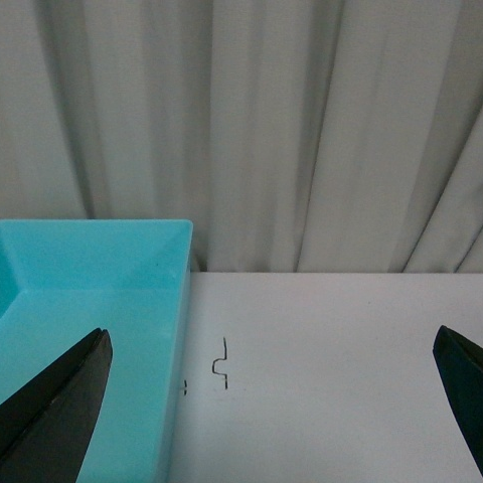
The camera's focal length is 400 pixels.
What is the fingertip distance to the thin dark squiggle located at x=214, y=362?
33.9 centimetres
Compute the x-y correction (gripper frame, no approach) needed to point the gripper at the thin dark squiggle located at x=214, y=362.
left 2.5 centimetres, down 24.8 centimetres
